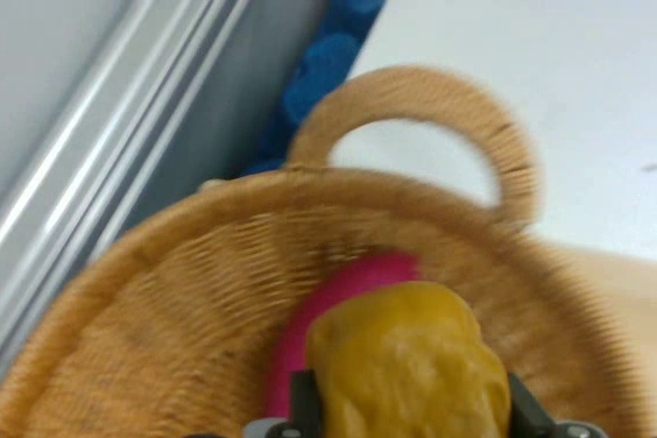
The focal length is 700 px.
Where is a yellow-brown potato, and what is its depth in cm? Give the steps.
Pixel: (415, 389)
Endpoints: (325, 427), (508, 385)
Apparent span = √((508 − 325)² + (427 − 385)²) = 188 px
Real span ≈ 4.2 cm
Distance = focal length × real span / apparent span = 700 × 4.2 / 188 = 15.6 cm
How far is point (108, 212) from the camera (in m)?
0.504
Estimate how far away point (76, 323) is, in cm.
31.8
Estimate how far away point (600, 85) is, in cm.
40.9
